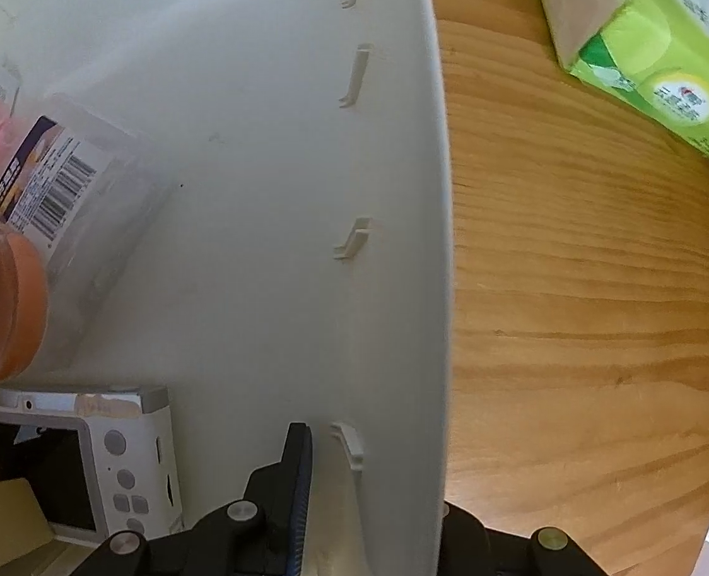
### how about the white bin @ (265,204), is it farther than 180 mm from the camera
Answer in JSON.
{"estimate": false}

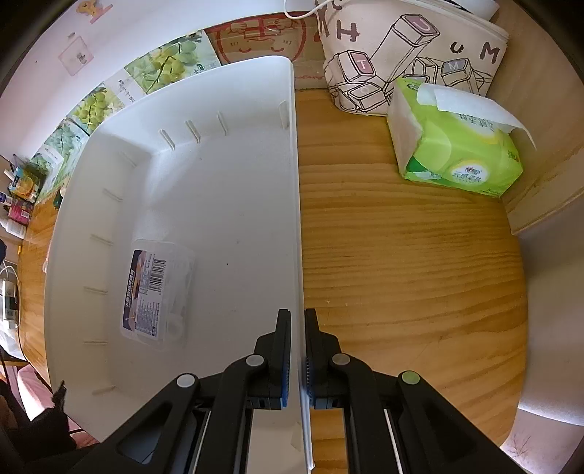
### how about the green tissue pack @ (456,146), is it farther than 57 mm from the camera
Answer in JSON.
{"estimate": true}

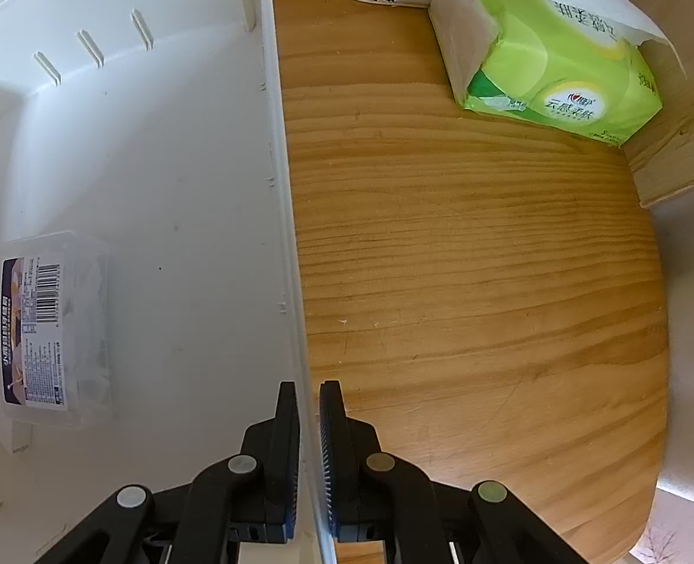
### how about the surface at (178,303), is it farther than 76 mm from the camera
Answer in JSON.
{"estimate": true}

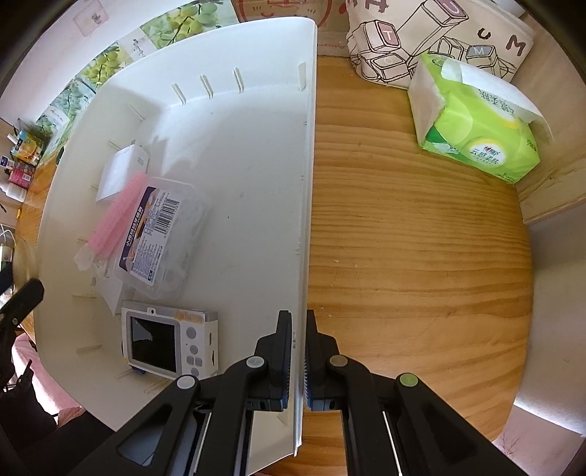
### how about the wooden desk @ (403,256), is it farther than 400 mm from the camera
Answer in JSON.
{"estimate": false}

